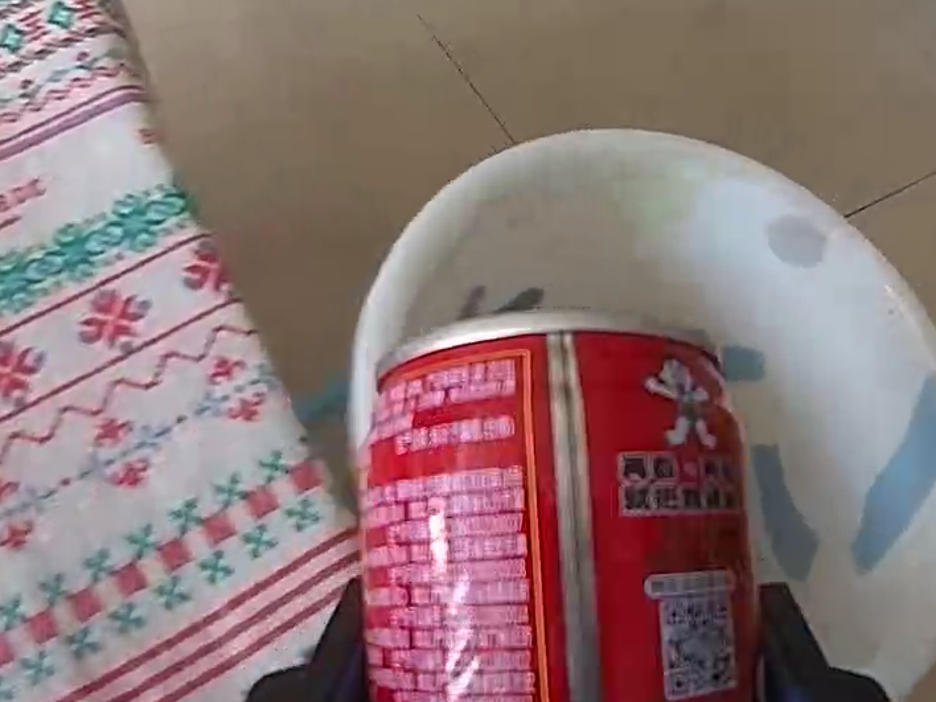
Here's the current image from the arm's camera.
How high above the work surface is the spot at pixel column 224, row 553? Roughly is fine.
Measured up from the work surface, the spot at pixel column 224, row 553 is at 0 inches.
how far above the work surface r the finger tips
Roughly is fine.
The tool tip's height over the work surface is 2 inches.
